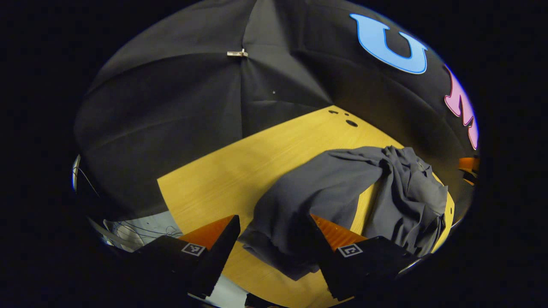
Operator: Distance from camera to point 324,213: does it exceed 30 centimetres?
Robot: No
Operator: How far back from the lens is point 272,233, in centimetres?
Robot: 15.3 centimetres
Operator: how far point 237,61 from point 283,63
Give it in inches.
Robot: 8.3 inches
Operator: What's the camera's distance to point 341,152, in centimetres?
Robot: 28.3 centimetres
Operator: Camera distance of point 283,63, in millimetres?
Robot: 496 millimetres
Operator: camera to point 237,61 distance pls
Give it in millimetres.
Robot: 449 millimetres
